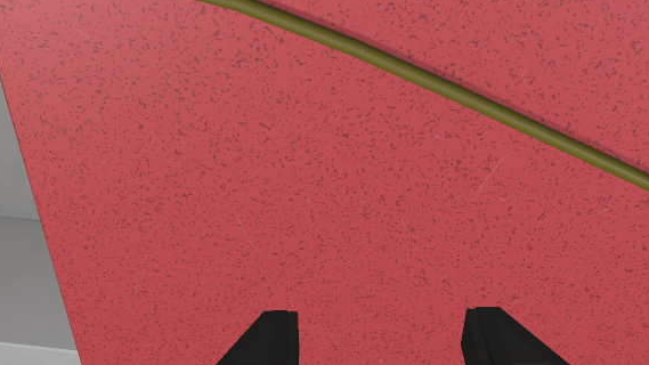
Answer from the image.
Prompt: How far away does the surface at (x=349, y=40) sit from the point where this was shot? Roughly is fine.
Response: 0.23 meters

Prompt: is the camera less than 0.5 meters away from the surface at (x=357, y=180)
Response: yes

